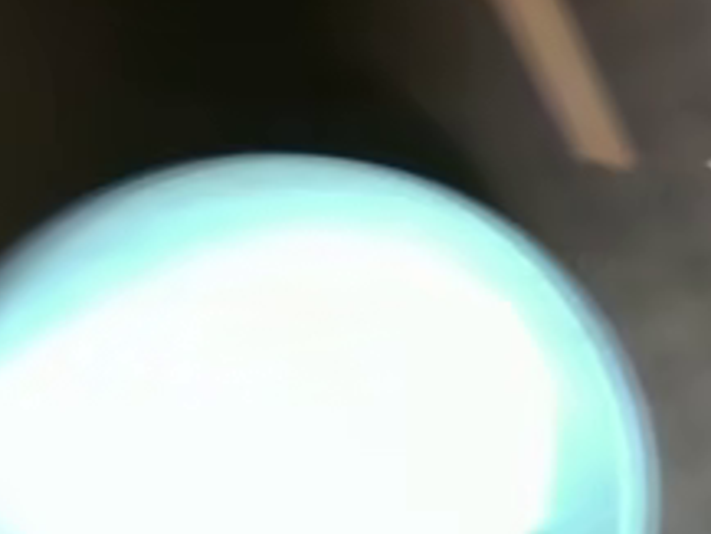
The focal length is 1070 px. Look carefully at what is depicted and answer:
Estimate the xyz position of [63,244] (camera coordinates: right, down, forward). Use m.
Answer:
(-0.053, -0.004, 0.223)

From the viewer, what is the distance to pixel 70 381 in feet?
0.738

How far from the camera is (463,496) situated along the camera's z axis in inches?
8.82

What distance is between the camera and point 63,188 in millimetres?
234

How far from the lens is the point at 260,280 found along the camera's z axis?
8.88 inches

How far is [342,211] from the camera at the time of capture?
22.3 cm

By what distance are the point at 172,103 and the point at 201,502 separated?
3.19 inches

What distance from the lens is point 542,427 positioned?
0.725 feet

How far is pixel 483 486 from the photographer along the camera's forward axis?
0.733 feet

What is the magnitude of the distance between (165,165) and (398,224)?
0.159 ft

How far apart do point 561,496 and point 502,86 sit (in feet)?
0.290

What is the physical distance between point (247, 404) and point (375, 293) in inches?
1.35

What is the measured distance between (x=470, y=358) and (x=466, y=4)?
75 millimetres

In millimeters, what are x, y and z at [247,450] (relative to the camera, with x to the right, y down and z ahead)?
(-21, 38, 227)

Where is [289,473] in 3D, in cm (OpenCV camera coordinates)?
(-1.3, 4.3, 22.6)

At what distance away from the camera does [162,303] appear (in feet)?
0.740

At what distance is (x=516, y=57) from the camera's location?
0.763 ft
